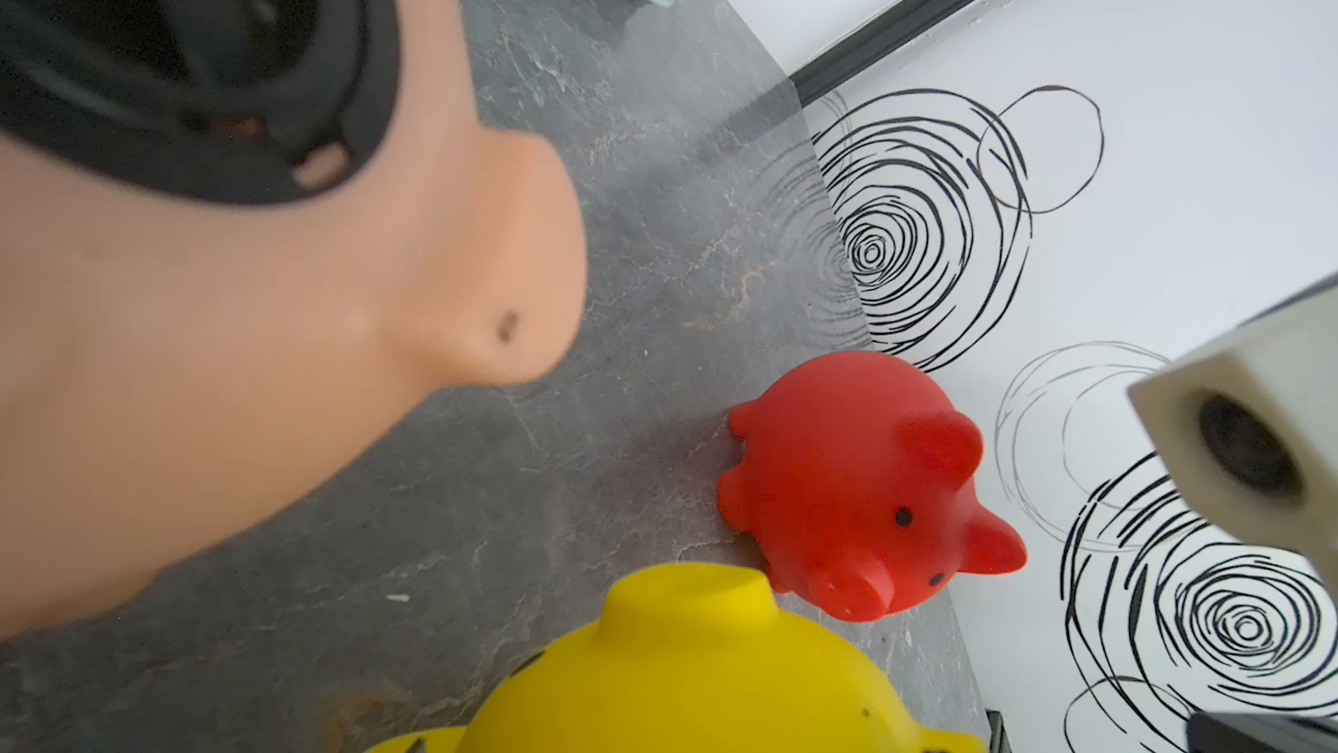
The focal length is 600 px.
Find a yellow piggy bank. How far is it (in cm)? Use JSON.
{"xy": [692, 660], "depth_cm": 9.5}
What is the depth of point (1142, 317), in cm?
59.6
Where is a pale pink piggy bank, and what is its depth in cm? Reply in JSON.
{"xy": [141, 372], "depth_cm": 3.9}
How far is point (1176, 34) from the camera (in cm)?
57.9
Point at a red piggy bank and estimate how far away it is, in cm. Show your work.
Position in the image: (849, 485)
Opposite edges: (742, 532), (982, 438)
Size in the image = √((982 − 742)² + (532 − 438)²) = 258 px
True size ≈ 10.4 cm
Depth = focal length × true size ÷ size in the image = 600 × 10.4 ÷ 258 = 24.2 cm
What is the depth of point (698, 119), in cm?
40.2
